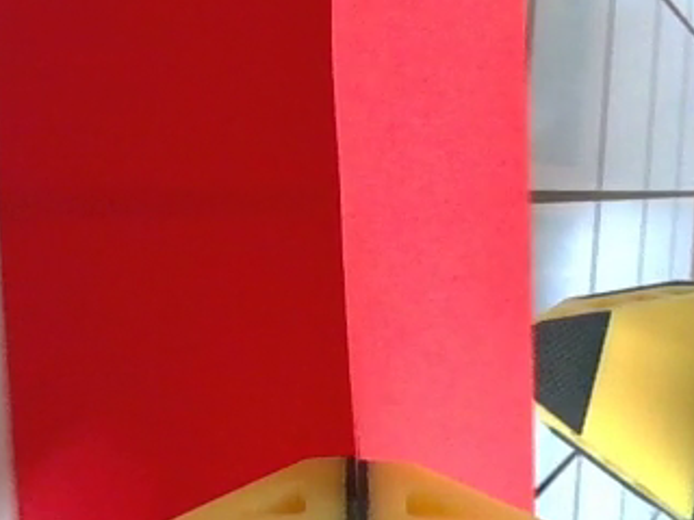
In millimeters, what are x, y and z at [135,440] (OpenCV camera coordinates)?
(-28, 24, 118)

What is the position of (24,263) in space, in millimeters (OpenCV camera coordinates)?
(-37, 0, 97)

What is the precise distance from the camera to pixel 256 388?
0.464 ft

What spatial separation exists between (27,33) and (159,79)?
0.073 feet

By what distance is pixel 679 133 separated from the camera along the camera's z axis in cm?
50.4

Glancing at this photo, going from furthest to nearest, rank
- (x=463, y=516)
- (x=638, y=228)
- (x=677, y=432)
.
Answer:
(x=638, y=228) → (x=677, y=432) → (x=463, y=516)

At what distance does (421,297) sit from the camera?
0.143m

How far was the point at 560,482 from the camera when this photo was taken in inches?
12.74

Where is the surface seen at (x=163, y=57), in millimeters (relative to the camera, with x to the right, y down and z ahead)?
(-24, -27, 113)

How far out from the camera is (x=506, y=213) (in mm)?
152

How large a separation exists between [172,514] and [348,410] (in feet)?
0.167

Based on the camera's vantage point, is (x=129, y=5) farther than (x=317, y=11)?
No

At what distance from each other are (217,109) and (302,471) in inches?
2.28

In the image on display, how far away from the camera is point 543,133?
264 mm

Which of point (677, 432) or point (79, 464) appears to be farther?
point (677, 432)

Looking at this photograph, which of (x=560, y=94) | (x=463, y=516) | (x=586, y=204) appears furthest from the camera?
(x=586, y=204)

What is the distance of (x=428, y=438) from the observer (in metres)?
0.144

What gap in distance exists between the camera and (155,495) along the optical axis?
0.123m

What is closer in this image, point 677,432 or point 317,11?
point 317,11

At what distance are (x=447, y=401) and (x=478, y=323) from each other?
1.4 cm

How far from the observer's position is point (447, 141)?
0.143 metres

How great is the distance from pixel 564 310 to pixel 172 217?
0.113 meters

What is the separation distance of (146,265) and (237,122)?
2.7 centimetres
